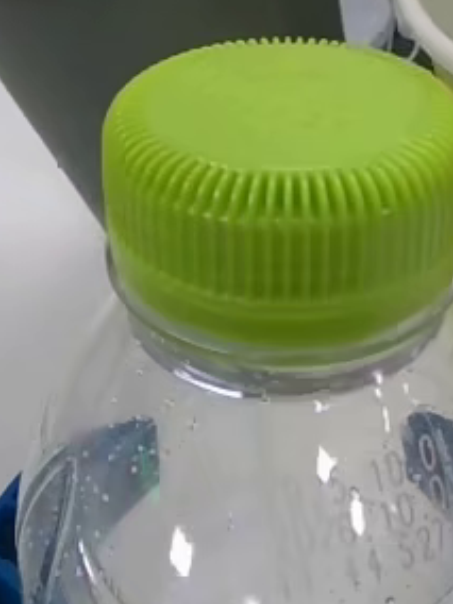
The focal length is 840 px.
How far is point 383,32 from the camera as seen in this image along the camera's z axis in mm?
1932

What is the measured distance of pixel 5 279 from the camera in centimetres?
56.1

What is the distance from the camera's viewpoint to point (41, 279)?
0.549 m

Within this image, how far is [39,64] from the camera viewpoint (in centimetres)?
35.7

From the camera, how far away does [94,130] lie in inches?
15.13

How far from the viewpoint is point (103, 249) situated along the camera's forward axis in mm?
564

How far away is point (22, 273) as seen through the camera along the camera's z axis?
0.561 meters

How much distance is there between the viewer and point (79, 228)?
1.881ft
